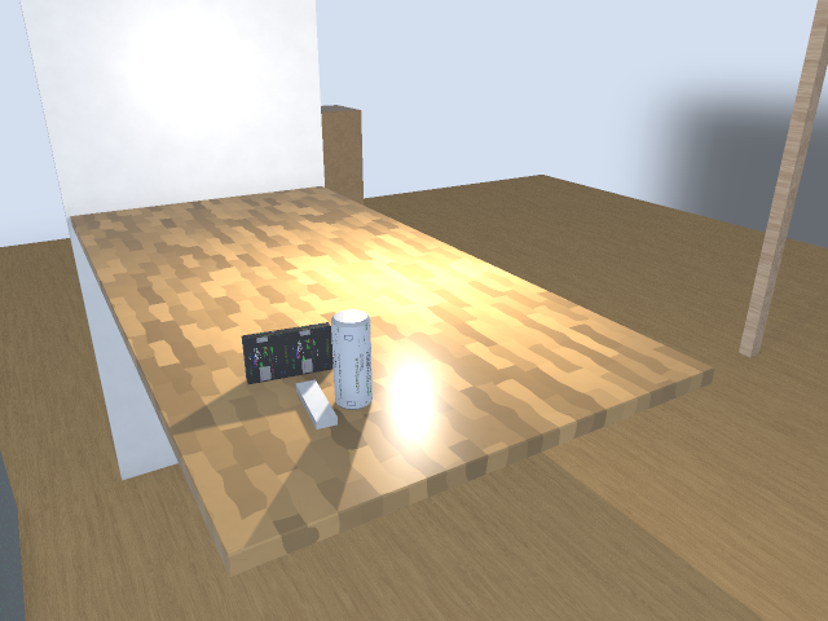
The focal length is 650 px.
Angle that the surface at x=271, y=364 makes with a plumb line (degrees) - 0°
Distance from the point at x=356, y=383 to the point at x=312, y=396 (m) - 0.074 m
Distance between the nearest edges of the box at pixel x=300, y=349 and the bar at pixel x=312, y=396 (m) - 0.044 m
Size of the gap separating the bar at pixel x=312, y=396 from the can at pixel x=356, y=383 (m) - 0.012 m
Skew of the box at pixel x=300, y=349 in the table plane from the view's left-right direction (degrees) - 22°
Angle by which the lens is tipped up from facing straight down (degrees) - 67°
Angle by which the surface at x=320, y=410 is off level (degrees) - 1°
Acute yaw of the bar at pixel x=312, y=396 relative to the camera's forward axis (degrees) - 24°
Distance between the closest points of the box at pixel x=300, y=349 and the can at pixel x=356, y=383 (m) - 0.078 m
